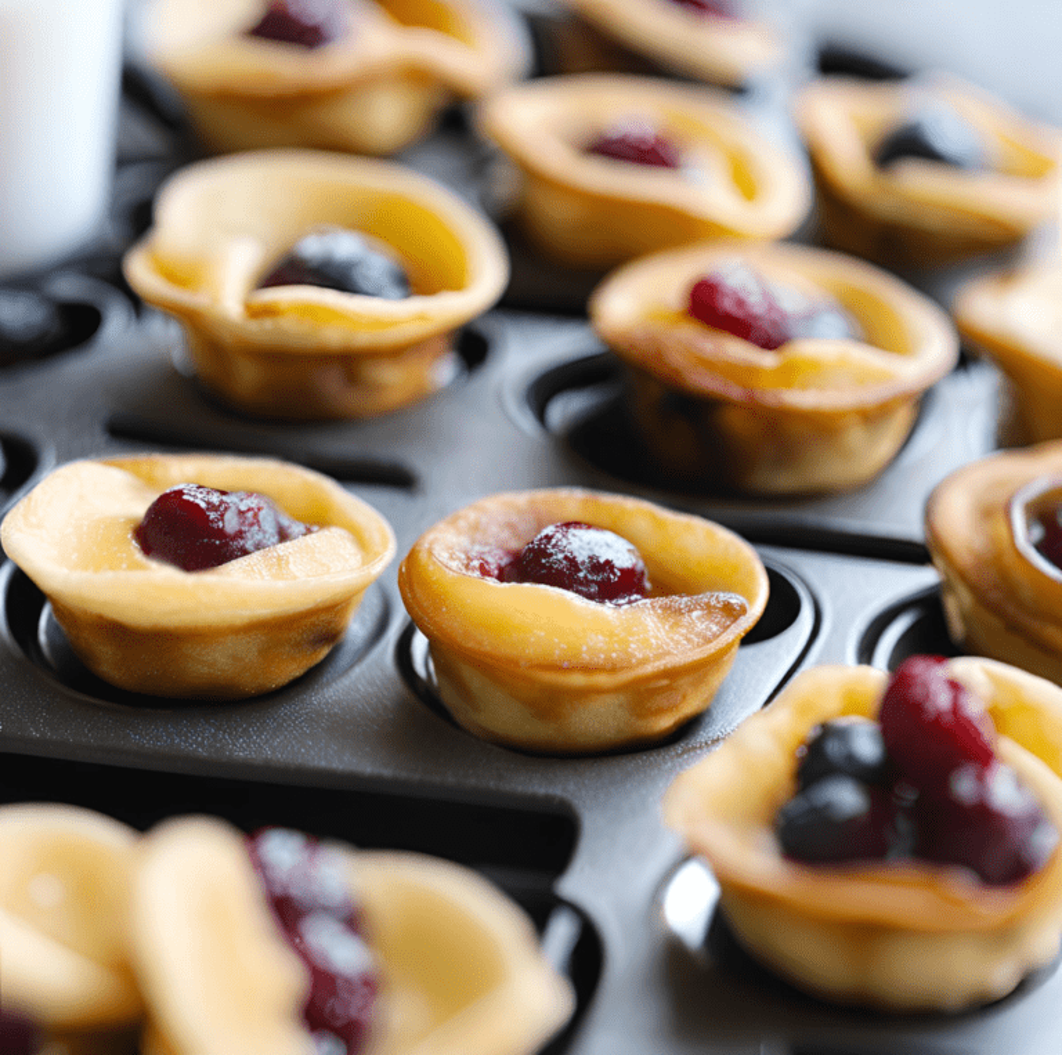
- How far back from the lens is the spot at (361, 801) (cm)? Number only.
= 33.4
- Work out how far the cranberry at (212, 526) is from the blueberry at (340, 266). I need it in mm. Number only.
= 86
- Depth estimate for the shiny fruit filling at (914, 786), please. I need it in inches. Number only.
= 11.7
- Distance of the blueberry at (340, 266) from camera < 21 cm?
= no
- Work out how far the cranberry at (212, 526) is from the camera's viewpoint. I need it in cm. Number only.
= 33.5
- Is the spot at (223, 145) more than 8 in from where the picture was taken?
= yes
